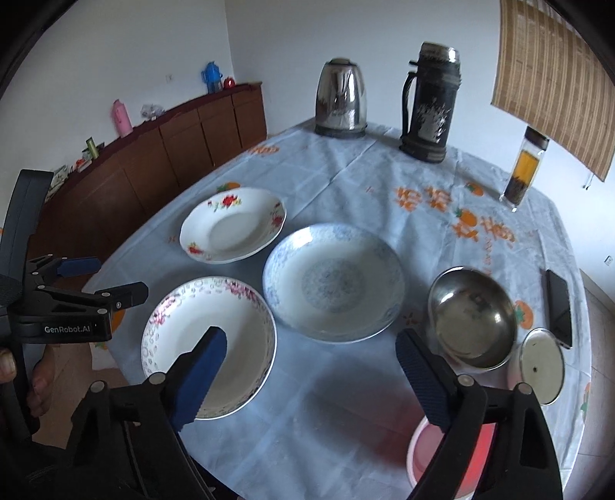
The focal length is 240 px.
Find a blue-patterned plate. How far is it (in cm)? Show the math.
Position in the image: (334, 282)
Edges: (267, 260), (400, 305)
Size in pixels = √((400 − 267)² + (305 − 260)²) = 140 px
Real size ≈ 17.3 cm
Depth = focal length × real size / size in pixels = 240 × 17.3 / 140 = 29.7 cm
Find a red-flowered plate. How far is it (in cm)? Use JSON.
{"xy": [233, 224], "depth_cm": 38.7}
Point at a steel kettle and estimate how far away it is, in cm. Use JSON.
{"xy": [340, 94], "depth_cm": 52.5}
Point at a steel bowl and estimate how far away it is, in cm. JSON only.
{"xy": [471, 311], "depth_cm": 23.8}
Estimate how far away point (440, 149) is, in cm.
49.7
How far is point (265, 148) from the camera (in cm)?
59.4
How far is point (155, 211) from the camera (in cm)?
169.5
